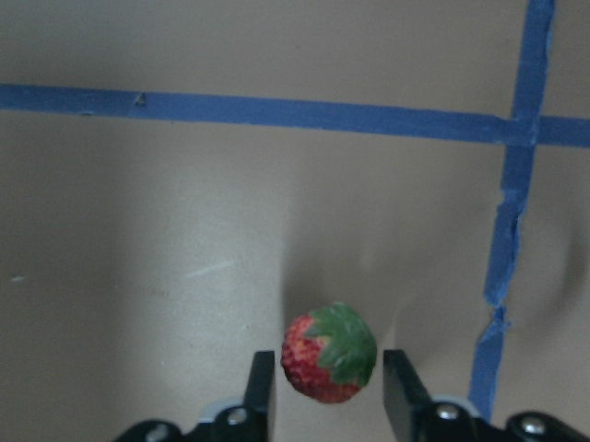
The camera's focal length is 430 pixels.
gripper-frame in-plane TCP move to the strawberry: left by 0.2 centimeters; up by 1.6 centimeters
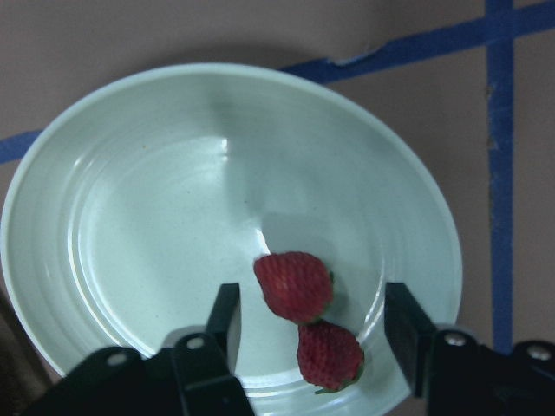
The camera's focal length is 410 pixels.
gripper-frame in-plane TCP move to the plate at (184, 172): left by 6.1 centimeters; up by 4.6 centimeters
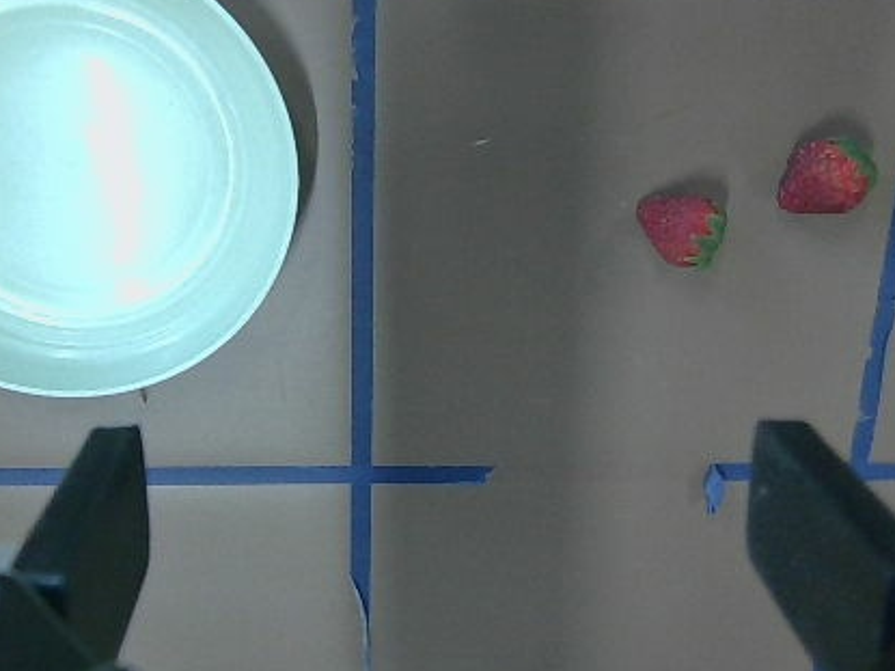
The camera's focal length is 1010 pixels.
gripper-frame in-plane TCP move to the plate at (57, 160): left by 15.2 centimeters; up by 0.1 centimeters
